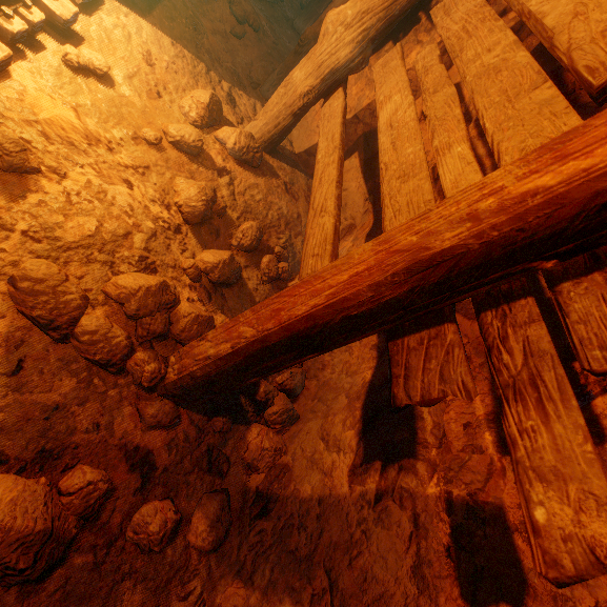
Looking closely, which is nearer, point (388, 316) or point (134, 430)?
point (388, 316)

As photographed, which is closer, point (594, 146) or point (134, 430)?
point (594, 146)

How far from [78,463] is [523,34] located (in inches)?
142

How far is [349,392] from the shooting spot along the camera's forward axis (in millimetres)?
2102

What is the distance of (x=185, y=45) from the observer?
3.18m

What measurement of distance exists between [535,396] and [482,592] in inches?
30.3

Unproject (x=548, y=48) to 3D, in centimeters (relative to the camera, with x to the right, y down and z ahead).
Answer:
(98, -102, 132)

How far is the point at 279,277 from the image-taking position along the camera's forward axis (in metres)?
3.00

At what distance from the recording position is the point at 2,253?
150 cm

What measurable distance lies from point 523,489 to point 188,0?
16.2 ft

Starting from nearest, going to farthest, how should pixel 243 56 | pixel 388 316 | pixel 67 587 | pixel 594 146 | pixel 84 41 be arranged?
1. pixel 594 146
2. pixel 388 316
3. pixel 67 587
4. pixel 84 41
5. pixel 243 56

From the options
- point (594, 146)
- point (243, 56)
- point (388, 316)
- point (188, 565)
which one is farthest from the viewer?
point (243, 56)

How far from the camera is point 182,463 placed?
1.81 m

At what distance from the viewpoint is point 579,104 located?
5.02 feet

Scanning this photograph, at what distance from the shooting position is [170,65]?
294 cm

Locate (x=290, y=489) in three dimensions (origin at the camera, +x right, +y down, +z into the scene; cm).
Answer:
(-7, 100, 184)

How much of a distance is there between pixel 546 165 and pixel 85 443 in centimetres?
190

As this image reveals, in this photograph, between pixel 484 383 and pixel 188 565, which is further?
pixel 188 565

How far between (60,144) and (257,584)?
254 cm

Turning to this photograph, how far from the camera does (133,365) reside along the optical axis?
64.4 inches

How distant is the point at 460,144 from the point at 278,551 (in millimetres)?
1997

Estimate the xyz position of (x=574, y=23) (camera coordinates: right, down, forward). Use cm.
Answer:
(99, -102, 120)

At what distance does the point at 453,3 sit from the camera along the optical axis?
6.74 ft
